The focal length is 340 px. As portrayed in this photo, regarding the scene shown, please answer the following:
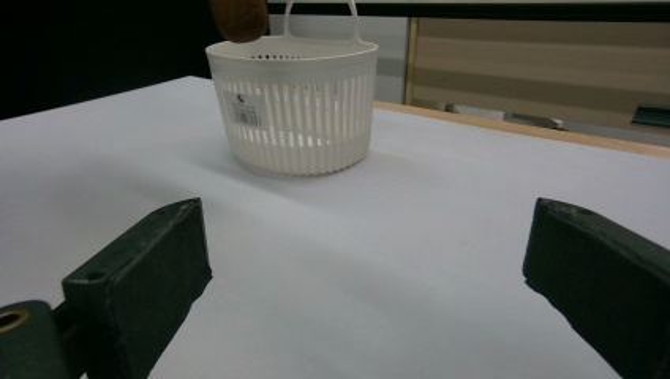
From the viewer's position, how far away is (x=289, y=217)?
25.7 centimetres

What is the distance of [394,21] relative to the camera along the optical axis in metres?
1.384

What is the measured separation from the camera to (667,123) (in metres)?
1.085

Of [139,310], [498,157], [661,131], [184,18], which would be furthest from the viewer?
[661,131]

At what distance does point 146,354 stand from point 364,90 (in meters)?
0.261

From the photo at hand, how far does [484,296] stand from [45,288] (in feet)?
0.825

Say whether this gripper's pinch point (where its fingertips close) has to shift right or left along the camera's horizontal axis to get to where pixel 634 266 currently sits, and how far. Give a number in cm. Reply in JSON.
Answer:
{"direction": "right", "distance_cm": 4.7}

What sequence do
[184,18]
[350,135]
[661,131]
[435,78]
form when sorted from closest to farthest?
[350,135]
[184,18]
[661,131]
[435,78]

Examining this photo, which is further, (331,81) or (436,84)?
(436,84)

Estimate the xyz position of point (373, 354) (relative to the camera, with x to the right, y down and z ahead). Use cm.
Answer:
(1.8, 7.7, 15.9)

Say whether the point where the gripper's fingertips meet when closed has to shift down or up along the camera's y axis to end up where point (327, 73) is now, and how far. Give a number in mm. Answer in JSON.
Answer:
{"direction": "up", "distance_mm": 94}

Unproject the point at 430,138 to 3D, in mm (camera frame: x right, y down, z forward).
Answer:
(107, -57, 382)

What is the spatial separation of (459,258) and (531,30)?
1.253 m

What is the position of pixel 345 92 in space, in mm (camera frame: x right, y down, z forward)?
(9, -78, 278)

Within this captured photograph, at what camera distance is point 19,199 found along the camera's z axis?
0.939 ft

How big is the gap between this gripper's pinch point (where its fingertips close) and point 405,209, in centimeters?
15.8

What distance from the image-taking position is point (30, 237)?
0.795 feet

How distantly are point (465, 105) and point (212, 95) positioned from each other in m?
1.151

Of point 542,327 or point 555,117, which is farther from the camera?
point 555,117

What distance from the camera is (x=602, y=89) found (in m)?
1.131

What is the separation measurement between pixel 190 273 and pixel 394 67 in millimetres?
1526

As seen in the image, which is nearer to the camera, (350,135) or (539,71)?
(350,135)

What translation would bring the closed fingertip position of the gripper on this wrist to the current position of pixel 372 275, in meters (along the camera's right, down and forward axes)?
(0.013, 0.045, 0.091)

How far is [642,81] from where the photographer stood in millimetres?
1065

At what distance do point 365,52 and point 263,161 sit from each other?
0.126m

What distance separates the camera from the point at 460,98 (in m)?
1.413

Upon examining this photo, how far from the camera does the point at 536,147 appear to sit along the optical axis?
35.2 cm
